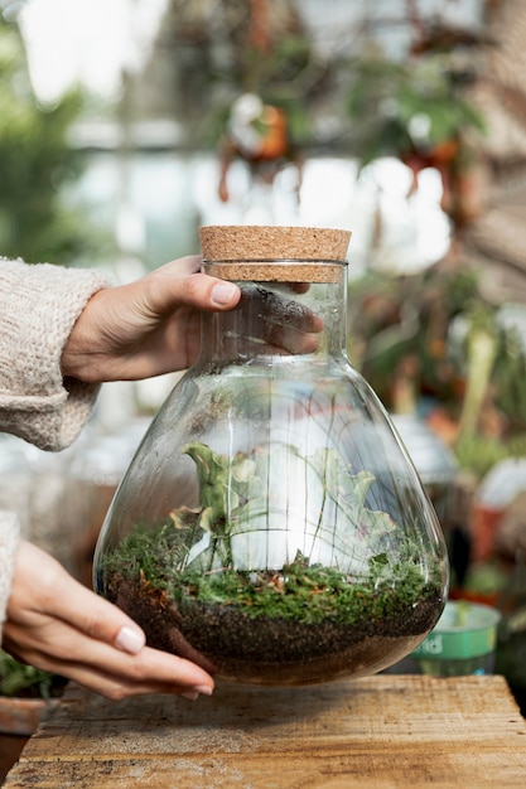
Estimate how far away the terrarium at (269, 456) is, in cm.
86.4
